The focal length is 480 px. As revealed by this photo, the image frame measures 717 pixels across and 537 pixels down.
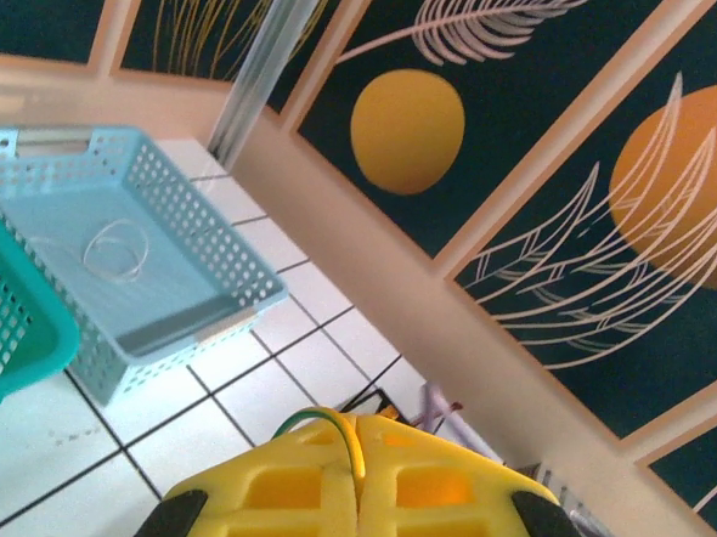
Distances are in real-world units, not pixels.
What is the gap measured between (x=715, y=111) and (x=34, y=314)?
670mm

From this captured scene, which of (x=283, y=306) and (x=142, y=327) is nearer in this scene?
(x=142, y=327)

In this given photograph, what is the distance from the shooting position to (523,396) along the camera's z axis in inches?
27.61

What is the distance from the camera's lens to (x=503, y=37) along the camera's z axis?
60.4 cm

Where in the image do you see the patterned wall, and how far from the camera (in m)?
(541, 153), 0.617 m

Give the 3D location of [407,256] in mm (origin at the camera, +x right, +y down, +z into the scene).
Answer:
(75, -18, 742)

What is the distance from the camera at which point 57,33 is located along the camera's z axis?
509 mm

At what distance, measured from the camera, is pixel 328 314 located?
67.6 cm

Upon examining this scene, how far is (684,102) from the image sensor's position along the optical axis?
53.2 cm

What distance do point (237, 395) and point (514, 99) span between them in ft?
1.612

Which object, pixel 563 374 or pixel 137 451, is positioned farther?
pixel 563 374

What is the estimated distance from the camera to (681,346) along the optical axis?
1.939 ft

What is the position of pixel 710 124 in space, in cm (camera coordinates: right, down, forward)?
(38.1, -15.6, 52.6)

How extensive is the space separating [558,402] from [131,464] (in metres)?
0.550

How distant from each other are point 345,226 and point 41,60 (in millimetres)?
455

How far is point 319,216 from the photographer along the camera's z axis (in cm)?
80.3

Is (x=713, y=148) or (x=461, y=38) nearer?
(x=713, y=148)

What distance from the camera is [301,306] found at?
2.145 ft

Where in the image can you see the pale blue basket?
[176,335]
